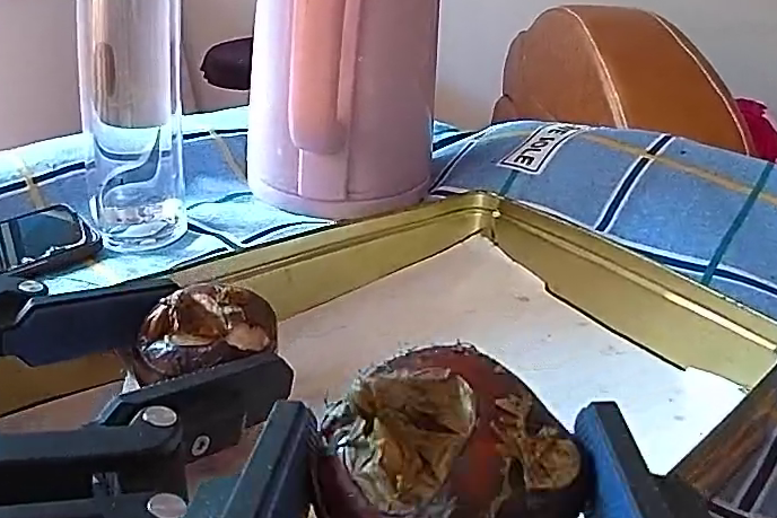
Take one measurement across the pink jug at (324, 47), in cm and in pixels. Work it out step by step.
Real span ≈ 12.5 cm
Edges: (254, 44), (435, 53)
Span in pixels = sqrt((435 - 254)^2 + (53 - 44)^2) = 181 px
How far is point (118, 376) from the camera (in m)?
0.264
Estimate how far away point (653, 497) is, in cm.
8.7
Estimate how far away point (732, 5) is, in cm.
235.7
